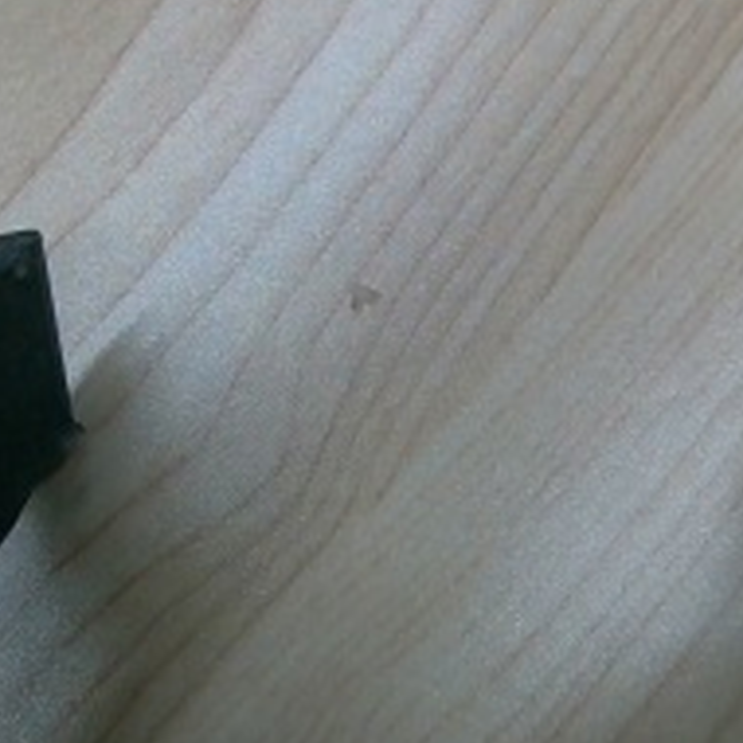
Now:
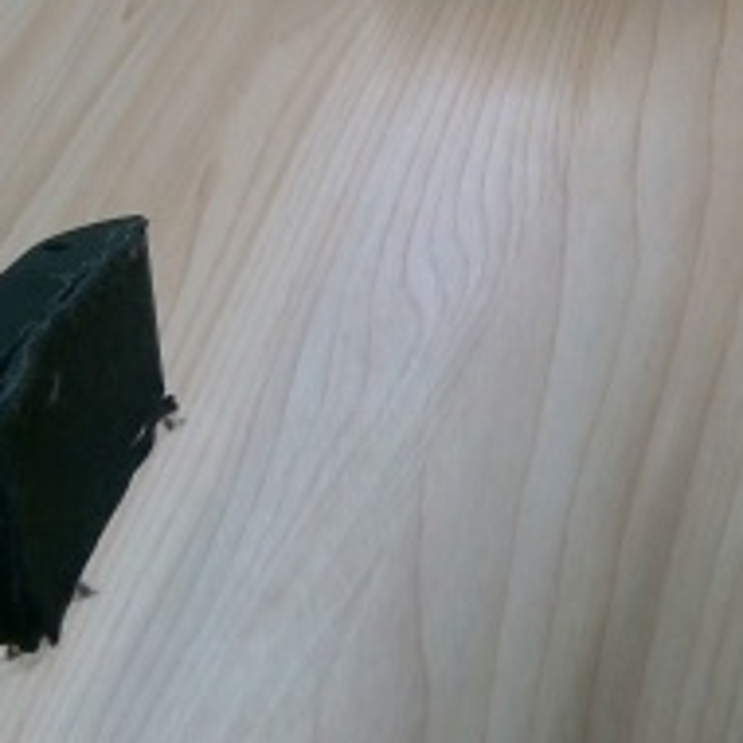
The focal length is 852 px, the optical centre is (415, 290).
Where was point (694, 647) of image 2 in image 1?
out of view
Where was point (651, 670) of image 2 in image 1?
out of view
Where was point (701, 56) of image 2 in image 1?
out of view
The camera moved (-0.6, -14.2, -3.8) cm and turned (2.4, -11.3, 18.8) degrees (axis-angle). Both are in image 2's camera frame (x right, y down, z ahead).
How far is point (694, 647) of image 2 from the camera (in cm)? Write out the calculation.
Match in image 1: out of view, so can't triangulate
Depth by eye ≈ 16.2 cm
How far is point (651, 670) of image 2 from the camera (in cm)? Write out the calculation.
Match in image 1: out of view, so can't triangulate
Depth by eye ≈ 16.3 cm
